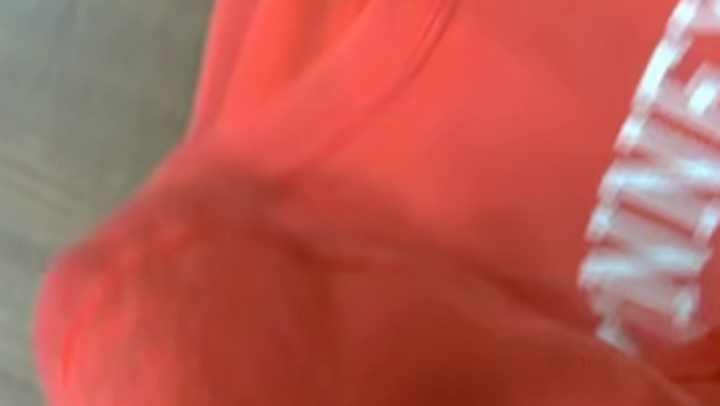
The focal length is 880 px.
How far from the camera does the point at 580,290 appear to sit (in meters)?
0.266

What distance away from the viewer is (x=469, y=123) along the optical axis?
0.843 feet

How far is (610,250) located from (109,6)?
162 millimetres

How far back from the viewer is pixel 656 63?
25.9cm

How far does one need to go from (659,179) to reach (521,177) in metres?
0.044

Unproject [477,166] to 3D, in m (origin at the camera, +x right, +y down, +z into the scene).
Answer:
(0.035, -0.011, 0.259)

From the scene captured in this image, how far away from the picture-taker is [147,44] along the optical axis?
0.820ft

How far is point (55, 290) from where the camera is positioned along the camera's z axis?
0.841 feet

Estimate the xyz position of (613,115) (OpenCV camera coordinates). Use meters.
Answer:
(0.076, -0.026, 0.260)

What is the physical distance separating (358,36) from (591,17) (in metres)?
0.068

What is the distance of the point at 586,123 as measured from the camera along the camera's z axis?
26.0 centimetres

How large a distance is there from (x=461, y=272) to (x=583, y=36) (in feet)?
0.255

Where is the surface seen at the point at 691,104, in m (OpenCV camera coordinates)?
(0.101, -0.030, 0.262)

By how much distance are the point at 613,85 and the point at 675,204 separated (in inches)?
1.66

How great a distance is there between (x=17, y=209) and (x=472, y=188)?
130 millimetres

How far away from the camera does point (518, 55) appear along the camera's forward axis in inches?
10.04

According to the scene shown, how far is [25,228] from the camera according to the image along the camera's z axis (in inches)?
10.04

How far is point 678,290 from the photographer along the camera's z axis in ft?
0.884

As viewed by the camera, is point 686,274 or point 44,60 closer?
point 44,60
